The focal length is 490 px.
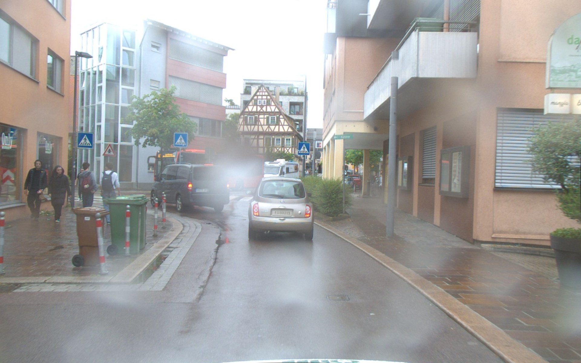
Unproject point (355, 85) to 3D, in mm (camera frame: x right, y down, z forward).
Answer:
(2499, -3697, 20249)

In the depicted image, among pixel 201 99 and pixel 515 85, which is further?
pixel 201 99

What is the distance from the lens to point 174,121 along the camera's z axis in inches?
1151

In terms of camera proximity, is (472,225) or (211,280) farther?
(472,225)

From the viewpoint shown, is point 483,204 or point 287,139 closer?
point 483,204

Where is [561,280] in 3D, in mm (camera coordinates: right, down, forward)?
(4133, 1516, 7587)

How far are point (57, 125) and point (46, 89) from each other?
5.75 ft

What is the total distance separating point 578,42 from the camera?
7514 millimetres

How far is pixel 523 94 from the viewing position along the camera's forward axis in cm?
1098

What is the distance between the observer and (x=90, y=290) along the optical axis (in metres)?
7.22

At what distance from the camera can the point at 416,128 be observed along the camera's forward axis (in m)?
17.6

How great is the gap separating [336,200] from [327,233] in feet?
11.9

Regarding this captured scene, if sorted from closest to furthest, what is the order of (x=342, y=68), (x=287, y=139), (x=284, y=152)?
(x=342, y=68) < (x=284, y=152) < (x=287, y=139)

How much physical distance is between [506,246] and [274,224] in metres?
5.16

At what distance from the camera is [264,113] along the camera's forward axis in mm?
70254

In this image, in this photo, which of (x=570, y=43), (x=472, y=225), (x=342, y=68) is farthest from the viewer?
(x=342, y=68)

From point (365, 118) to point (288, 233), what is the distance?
9749 millimetres

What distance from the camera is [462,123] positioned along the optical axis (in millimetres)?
12553

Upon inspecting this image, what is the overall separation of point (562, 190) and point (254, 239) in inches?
273

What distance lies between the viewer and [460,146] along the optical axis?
12.1 metres

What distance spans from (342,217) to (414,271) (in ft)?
28.4

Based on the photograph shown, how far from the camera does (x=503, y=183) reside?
36.5 ft

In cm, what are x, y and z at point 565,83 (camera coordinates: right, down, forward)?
(419, -141, 757)
